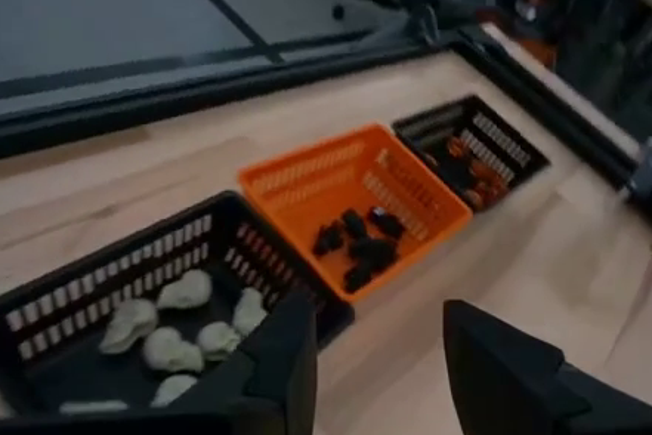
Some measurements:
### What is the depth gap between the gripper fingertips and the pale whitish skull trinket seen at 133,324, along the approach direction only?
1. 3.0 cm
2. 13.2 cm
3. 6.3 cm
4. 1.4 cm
2. 13.2 cm

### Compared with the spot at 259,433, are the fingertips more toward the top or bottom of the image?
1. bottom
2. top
2. top

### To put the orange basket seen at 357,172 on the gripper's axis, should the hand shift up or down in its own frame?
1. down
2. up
1. down

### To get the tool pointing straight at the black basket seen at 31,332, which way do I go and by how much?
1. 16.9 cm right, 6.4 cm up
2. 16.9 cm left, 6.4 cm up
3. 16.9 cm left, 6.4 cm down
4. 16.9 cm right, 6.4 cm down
3. 16.9 cm left, 6.4 cm down

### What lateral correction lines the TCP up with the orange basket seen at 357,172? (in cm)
1.3 cm left

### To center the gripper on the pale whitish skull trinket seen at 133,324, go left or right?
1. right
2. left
2. left

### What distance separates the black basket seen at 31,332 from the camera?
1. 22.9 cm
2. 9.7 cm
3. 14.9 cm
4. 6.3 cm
1. 22.9 cm

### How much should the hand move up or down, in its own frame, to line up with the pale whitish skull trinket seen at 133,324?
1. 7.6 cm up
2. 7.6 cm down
2. 7.6 cm down

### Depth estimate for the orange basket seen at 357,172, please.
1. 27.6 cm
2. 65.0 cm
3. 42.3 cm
3. 42.3 cm

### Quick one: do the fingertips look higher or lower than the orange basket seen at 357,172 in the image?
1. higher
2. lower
2. lower

